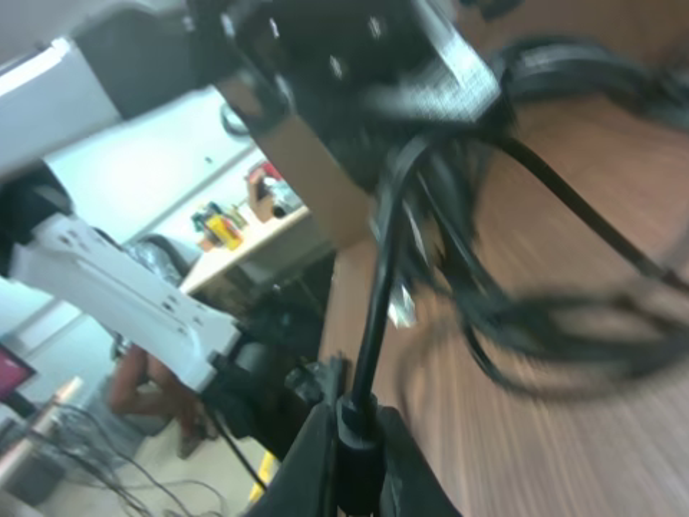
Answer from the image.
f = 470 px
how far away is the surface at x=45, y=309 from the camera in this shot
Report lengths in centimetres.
Looks like 282.7 centimetres.
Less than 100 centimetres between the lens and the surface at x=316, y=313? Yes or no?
No.
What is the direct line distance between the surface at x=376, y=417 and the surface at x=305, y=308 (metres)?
2.279 metres or so.
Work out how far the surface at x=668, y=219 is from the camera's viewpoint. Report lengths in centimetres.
The surface at x=668, y=219 sits about 44.6 centimetres away.
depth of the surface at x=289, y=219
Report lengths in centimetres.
About 201.1 centimetres.
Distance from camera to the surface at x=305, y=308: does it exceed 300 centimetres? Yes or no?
No.
